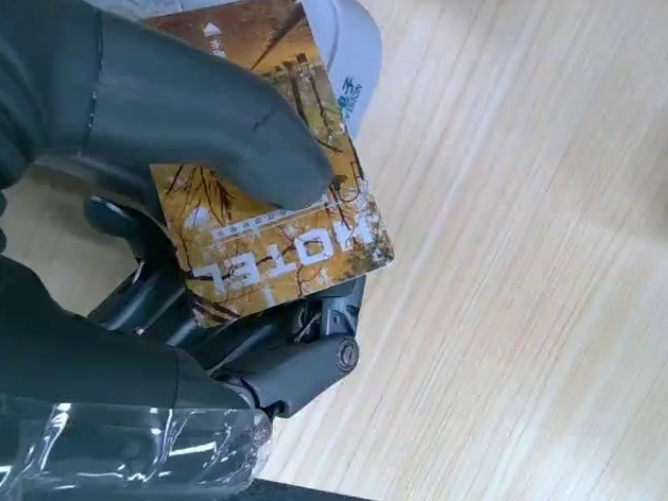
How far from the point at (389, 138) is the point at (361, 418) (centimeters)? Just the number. 12.4
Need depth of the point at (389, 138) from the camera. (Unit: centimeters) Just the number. 18.2
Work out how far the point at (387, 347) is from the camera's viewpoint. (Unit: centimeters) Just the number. 20.6
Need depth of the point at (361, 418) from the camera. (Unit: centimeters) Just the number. 20.9
